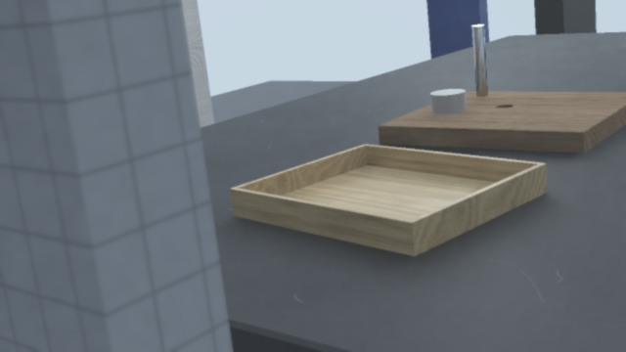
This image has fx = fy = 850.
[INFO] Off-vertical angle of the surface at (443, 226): 0 degrees
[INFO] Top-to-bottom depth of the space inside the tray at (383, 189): 14 mm
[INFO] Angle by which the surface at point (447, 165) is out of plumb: 0 degrees
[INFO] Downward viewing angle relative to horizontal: 14 degrees
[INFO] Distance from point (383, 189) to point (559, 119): 161 mm
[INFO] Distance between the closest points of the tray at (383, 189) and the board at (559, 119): 66 mm
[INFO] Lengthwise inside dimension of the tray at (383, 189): 133 mm
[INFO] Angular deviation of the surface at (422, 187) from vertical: 90 degrees
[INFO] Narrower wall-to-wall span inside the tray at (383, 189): 111 mm
